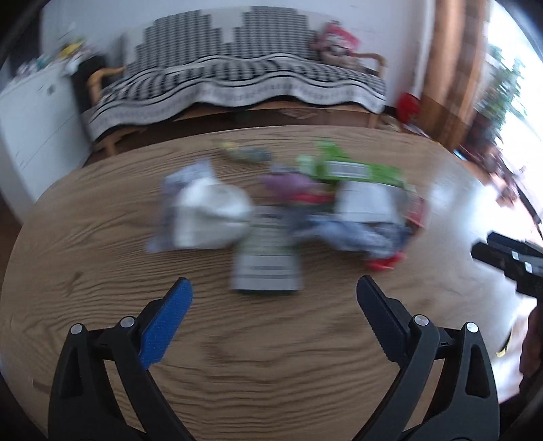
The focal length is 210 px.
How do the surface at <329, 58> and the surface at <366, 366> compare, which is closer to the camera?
The surface at <366, 366>

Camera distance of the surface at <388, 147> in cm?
Around 38.9 cm

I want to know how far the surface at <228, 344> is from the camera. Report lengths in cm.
Around 15.3 cm

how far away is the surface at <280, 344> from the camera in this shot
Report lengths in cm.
Around 15.6 cm

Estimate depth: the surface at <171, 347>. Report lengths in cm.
Around 14.4 cm

